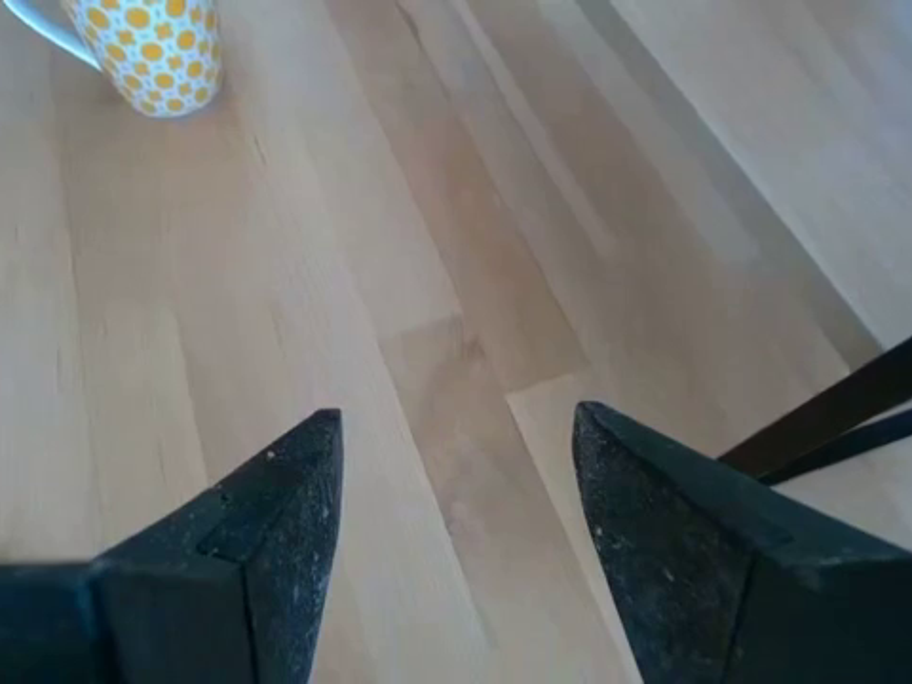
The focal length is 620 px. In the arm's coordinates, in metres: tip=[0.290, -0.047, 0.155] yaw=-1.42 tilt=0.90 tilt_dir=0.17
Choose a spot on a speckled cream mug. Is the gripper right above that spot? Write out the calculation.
Speckled cream mug: at (151, 38)
Where the gripper would land: (427, 598)
Error right in the picture ~ -0.138 m
Error up in the picture ~ 0.260 m
Picture right, in the arm's axes = (cos(yaw), sin(yaw)) = (cos(-1.42), sin(-1.42)) = (0.150, -0.989)
Picture up, in the arm's axes = (-sin(yaw), cos(yaw)) = (0.989, 0.150)
Move = error right * picture right + error up * picture up = -0.138 * (0.150, -0.989) + 0.260 * (0.989, 0.150) = (0.236, 0.175) m
New position = tip + move = (0.290, -0.047) + (0.236, 0.175) = (0.526, 0.128) m
Distance to move = sqrt(0.236**2 + 0.175**2) = 0.294 m
Lined up (within 0.02 m)? 0.294 >= 0.02, so no
